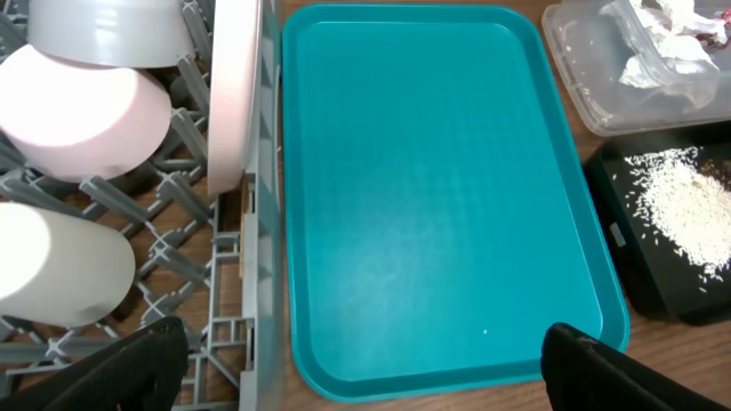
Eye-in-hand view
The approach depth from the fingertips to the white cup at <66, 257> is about 0.113 metres.
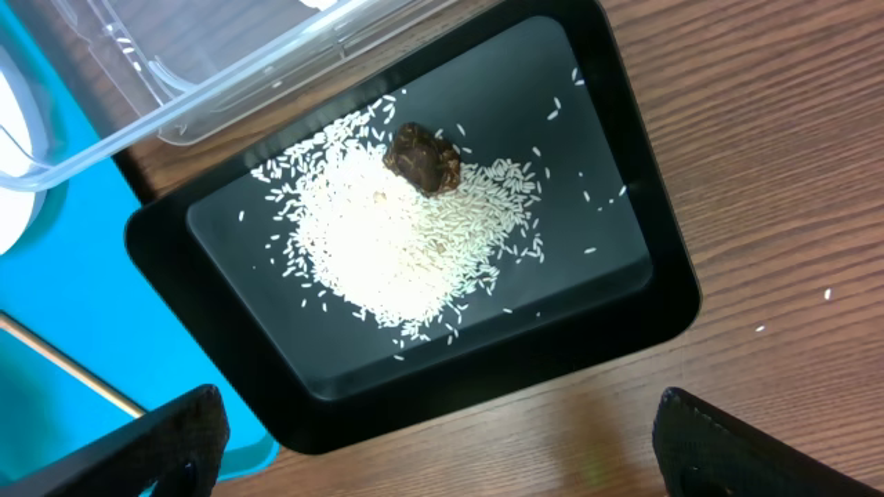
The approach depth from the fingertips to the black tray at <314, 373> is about 0.181 metres.
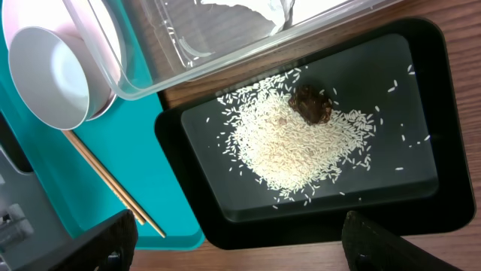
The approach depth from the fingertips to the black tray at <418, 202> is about 0.127 metres.
